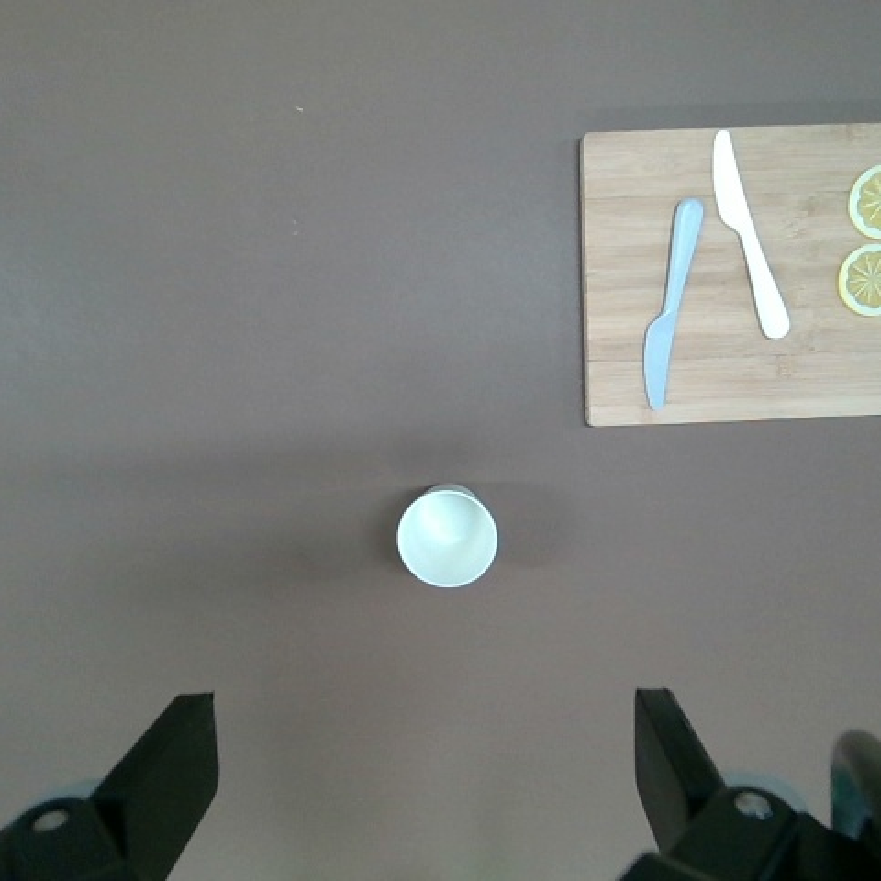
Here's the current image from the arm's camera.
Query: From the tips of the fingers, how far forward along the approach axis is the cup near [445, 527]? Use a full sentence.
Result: To be level with the cup near [445, 527], the gripper must still advance 0.433 m.
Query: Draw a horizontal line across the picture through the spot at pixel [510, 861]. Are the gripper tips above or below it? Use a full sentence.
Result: The gripper tips appear above the spot at pixel [510, 861] in the picture.
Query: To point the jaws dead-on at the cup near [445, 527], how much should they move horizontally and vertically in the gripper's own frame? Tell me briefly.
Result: Move 0.008 m to the left and 0.062 m down.
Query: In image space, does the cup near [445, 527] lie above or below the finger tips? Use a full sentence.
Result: In the picture, the cup near [445, 527] is above the finger tips.
